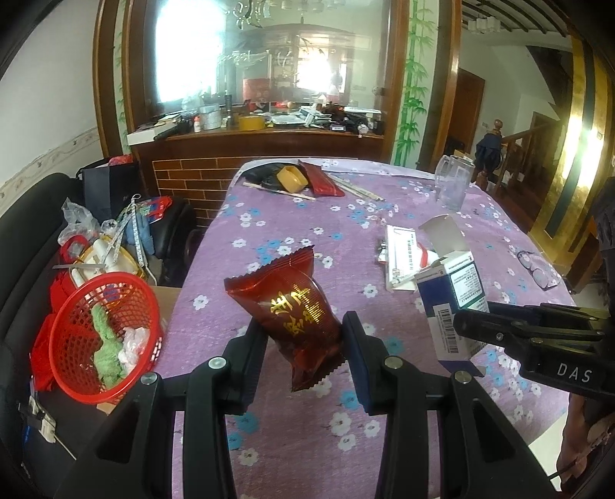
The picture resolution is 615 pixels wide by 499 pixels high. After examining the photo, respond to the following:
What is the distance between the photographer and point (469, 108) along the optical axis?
10.163 feet

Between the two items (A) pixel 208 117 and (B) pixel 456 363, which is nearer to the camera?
(B) pixel 456 363

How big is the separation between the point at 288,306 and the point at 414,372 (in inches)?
2.36

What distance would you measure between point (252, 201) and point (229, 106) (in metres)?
0.677

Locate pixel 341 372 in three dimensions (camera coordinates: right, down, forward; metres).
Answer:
(0.040, 0.132, 0.242)

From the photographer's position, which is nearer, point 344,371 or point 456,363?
point 456,363

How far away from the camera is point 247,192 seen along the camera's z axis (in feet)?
1.801

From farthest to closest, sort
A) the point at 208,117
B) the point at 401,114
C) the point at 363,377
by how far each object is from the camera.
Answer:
the point at 401,114 > the point at 208,117 > the point at 363,377

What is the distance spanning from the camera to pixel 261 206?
505 mm

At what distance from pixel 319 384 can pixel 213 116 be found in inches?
41.07

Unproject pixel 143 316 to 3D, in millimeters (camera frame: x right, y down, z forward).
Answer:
(-249, 92, 292)

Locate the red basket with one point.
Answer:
(104, 334)

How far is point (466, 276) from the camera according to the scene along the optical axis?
0.141m

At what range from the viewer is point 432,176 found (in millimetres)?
731

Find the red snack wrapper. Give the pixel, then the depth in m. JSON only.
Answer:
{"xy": [296, 311], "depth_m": 0.104}

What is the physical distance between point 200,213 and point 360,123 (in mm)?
845

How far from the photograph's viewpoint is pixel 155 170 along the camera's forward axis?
37.19 inches

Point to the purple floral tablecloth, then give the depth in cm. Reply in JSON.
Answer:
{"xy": [346, 215], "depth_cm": 49.8}

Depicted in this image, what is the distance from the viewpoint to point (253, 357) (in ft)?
0.279

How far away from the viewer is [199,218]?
3.605 ft
